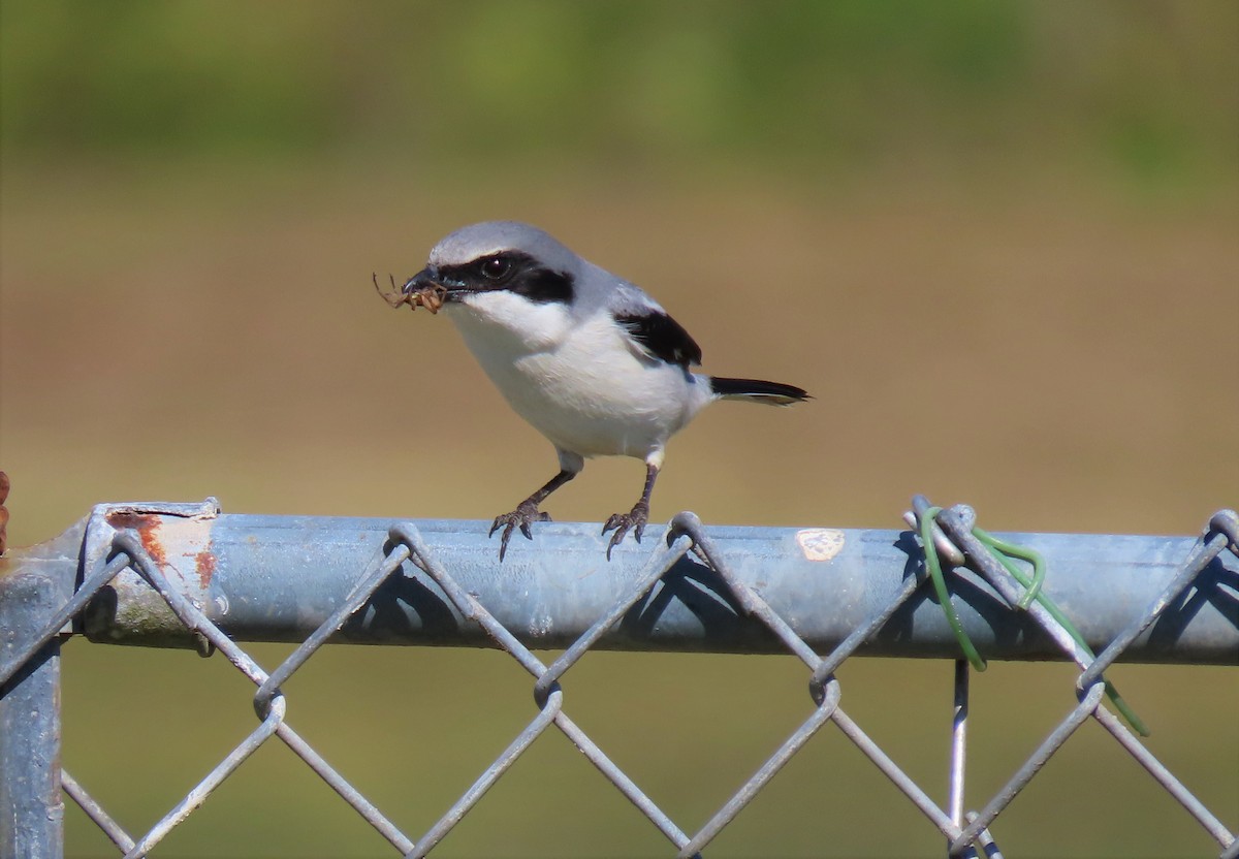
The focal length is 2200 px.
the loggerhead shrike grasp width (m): 0.078
